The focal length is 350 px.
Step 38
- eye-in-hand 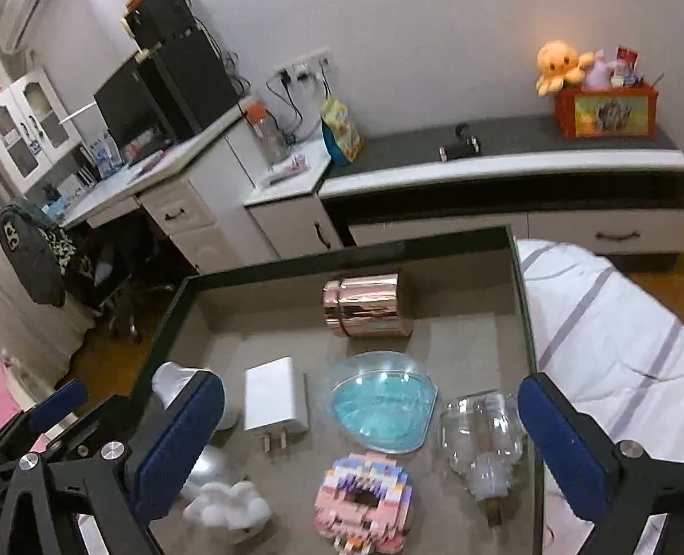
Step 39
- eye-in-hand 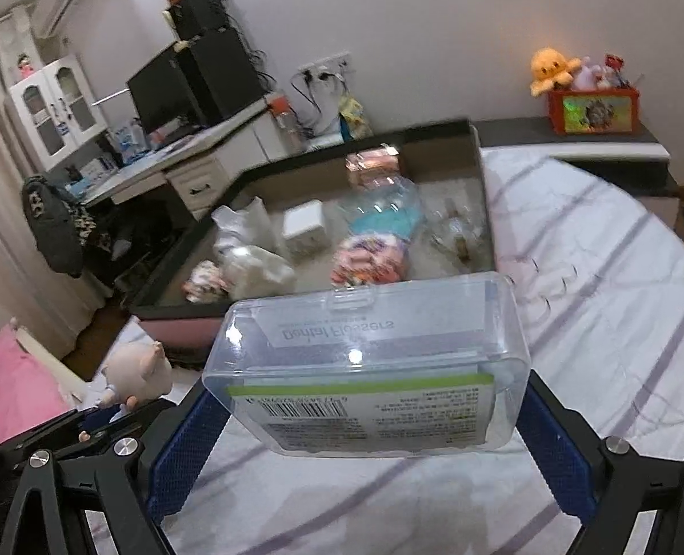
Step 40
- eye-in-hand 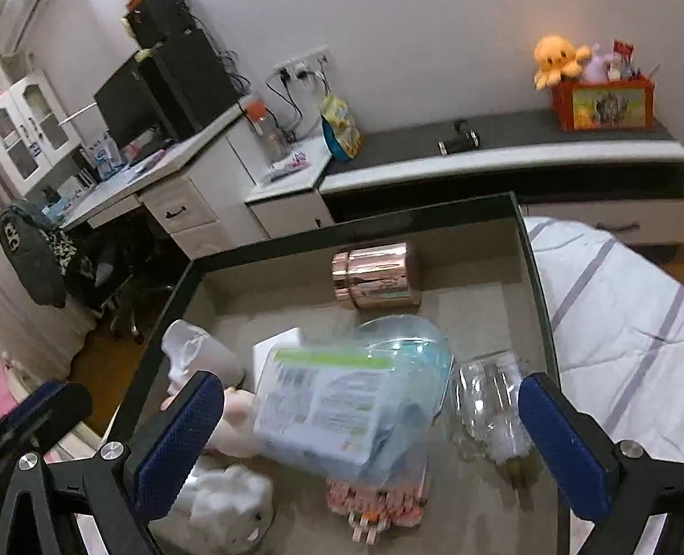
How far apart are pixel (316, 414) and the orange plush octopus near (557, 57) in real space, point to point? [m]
1.088
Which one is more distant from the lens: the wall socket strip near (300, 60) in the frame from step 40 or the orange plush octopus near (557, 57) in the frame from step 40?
wall socket strip
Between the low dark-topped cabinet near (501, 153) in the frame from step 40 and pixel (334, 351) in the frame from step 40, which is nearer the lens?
pixel (334, 351) in the frame from step 40
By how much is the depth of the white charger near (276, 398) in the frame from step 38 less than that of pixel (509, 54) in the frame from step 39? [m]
0.771
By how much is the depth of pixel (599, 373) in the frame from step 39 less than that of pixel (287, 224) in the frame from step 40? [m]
1.130
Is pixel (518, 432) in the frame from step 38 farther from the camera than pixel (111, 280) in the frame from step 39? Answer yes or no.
no
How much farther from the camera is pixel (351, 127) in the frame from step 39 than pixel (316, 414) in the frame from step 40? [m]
1.118
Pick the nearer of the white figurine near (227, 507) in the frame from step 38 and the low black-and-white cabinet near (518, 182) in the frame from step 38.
white figurine
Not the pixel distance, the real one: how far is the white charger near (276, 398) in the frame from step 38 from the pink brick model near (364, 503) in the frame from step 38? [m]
0.094
